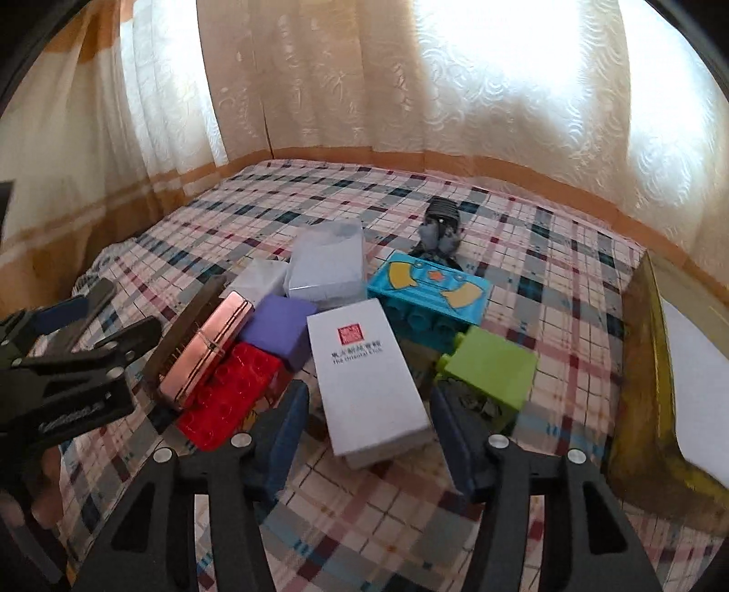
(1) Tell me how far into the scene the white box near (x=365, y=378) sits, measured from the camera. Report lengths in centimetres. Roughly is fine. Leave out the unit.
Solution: 12
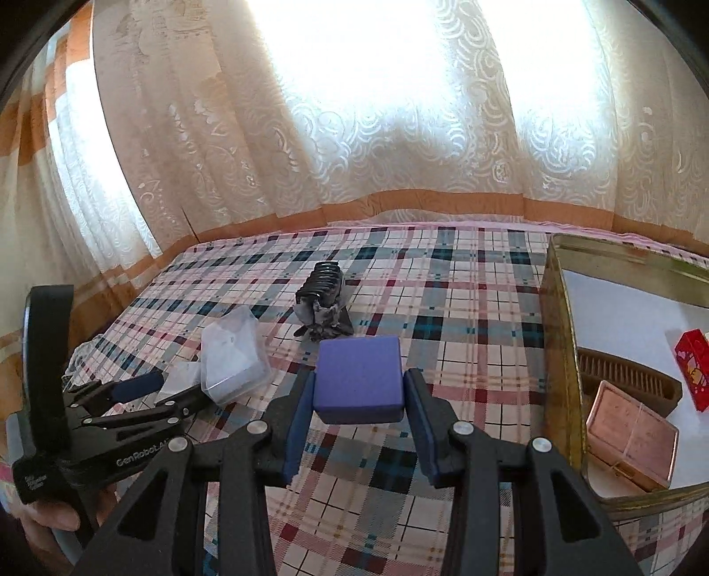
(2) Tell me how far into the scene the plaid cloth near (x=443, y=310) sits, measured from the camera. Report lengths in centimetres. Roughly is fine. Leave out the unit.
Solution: 21
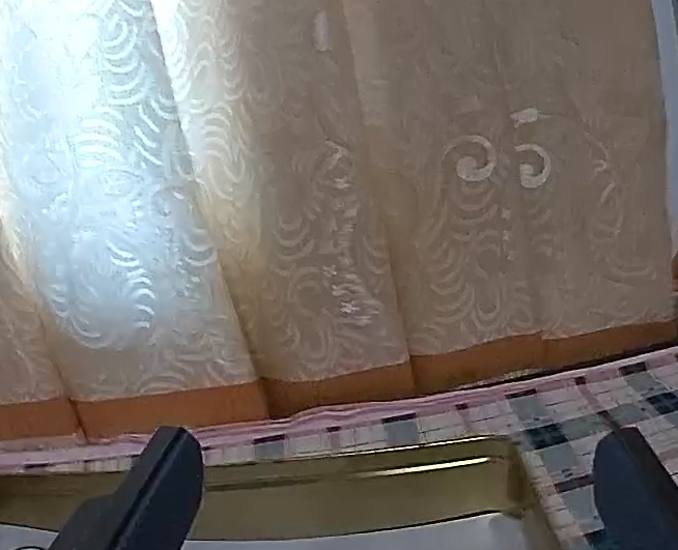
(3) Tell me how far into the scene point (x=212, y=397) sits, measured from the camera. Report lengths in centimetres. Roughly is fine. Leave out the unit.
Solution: 44
